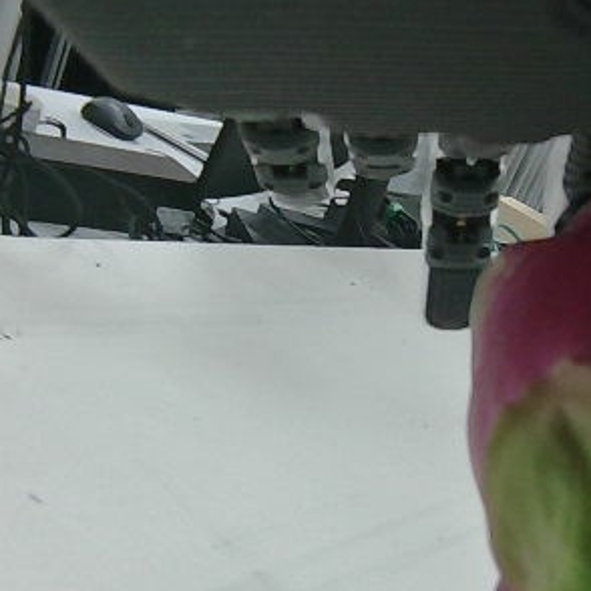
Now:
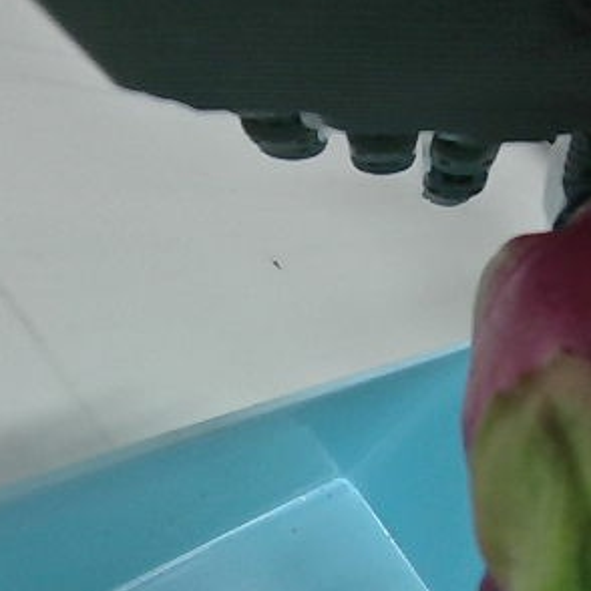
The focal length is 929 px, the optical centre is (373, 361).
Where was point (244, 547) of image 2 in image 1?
out of view
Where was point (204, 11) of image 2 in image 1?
on the gripper
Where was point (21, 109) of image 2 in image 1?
out of view
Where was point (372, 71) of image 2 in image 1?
on the gripper
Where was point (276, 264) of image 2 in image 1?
out of view
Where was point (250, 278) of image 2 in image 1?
out of view
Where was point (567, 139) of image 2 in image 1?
on the gripper
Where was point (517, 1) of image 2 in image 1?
on the gripper
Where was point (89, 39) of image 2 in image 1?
on the gripper
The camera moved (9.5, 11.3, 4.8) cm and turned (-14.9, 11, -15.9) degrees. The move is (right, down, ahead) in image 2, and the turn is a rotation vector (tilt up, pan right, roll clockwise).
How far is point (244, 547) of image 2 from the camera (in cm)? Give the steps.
Match in image 1: out of view, so can't triangulate
Estimated depth: about 38.2 cm
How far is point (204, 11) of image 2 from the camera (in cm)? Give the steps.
Match in image 1: it moves with the camera, so can't triangulate
Estimated depth: about 8.4 cm
